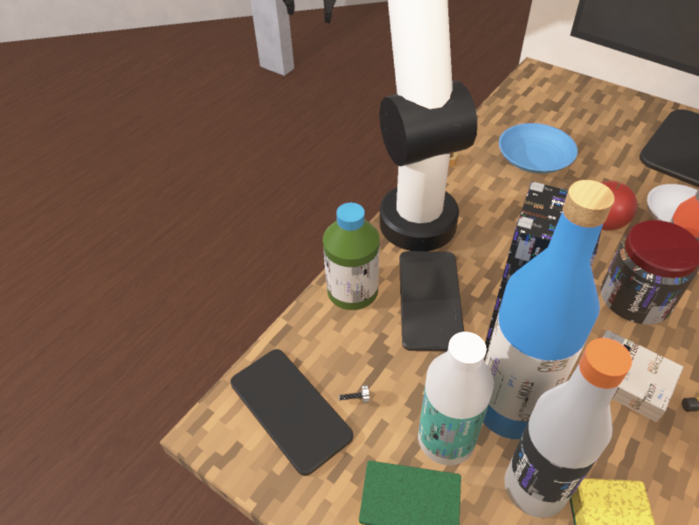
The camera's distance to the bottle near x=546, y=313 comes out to 46.2 centimeters.
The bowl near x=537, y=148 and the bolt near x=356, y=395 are 50.9 centimeters apart.
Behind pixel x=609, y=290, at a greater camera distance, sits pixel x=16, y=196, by 119.5 centimeters.
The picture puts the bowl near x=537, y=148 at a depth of 91.2 centimeters.
